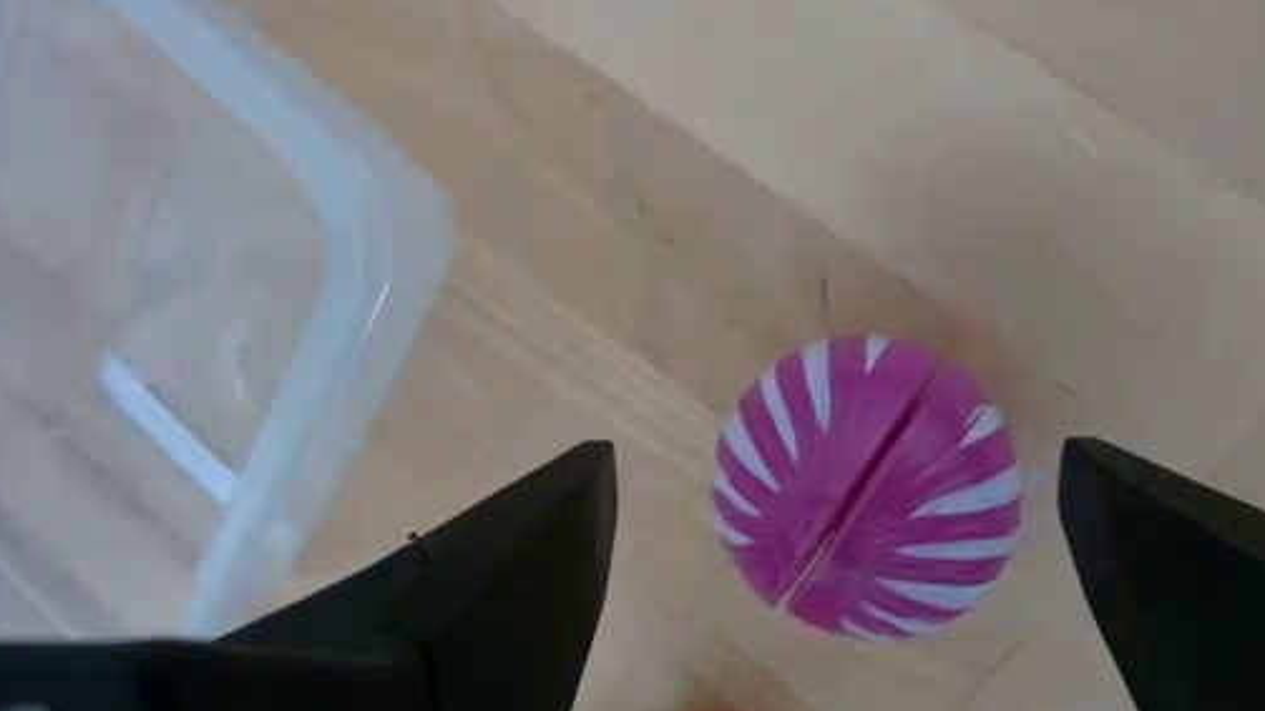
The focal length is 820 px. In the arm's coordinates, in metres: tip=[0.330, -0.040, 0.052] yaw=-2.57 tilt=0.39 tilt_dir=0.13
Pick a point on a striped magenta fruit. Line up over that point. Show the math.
Striped magenta fruit: at (868, 488)
Going straight down, the gripper lands at: (873, 423)
Error right in the image ≈ 0.000 m
Error up in the image ≈ -0.011 m
Image right, in the arm's axes = (cos(yaw), sin(yaw)) = (cos(-2.57), sin(-2.57)) = (-0.841, -0.541)
Image up, in the arm's axes = (-sin(yaw), cos(yaw)) = (0.541, -0.841)
Move = error right * image right + error up * image up = 0.000 * (-0.841, -0.541) + (-0.011) * (0.541, -0.841) = (-0.006, 0.009) m
Target = tip + move = (0.330, -0.040) + (-0.006, 0.009) = (0.324, -0.031) m
Distance to move = sqrt((-0.006)^2 + 0.009^2) = 0.011 m
Lined up already (within 0.02 m)? 0.011 < 0.02, so yes
